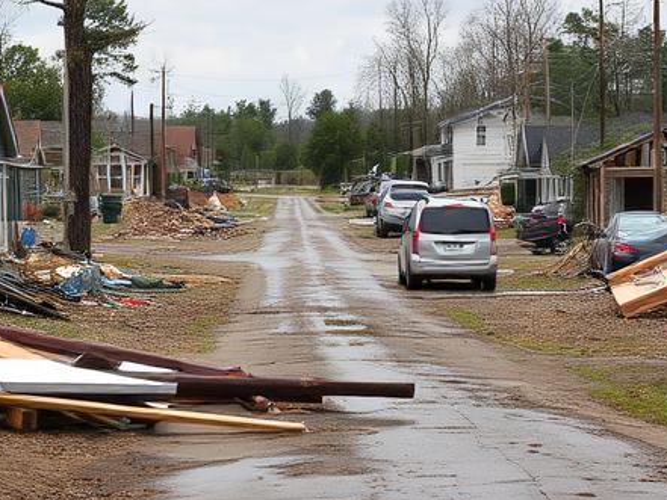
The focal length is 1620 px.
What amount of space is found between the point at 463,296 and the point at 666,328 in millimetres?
7702

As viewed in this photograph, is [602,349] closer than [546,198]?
Yes

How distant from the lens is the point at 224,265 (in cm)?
4674

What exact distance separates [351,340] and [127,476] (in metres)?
11.2

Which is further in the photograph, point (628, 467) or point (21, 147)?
point (21, 147)

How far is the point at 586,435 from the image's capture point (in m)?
15.0

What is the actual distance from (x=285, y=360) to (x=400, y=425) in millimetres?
5645

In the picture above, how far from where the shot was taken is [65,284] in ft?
99.1

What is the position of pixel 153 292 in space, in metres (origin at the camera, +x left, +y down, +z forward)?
(3.81, 0.90, 34.22)

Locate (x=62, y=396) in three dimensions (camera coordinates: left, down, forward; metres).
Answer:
(2.45, 1.33, 14.63)

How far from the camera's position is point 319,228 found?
73634 millimetres

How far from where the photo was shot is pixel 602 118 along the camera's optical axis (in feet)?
216

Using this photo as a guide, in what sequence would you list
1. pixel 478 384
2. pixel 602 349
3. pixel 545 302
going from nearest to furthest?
pixel 478 384
pixel 602 349
pixel 545 302

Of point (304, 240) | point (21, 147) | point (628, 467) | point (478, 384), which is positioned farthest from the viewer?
point (21, 147)

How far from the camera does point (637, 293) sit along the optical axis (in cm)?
2960

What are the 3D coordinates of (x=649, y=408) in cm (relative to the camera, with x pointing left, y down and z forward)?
(-341, 172, 1776)

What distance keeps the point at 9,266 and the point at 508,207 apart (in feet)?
160

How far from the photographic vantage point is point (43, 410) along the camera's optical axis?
14.5 meters

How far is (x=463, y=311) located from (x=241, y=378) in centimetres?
1508

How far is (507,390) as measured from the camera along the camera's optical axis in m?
18.6

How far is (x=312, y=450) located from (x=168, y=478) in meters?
1.53

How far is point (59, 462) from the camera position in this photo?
1340 centimetres

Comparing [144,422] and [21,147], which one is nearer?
[144,422]
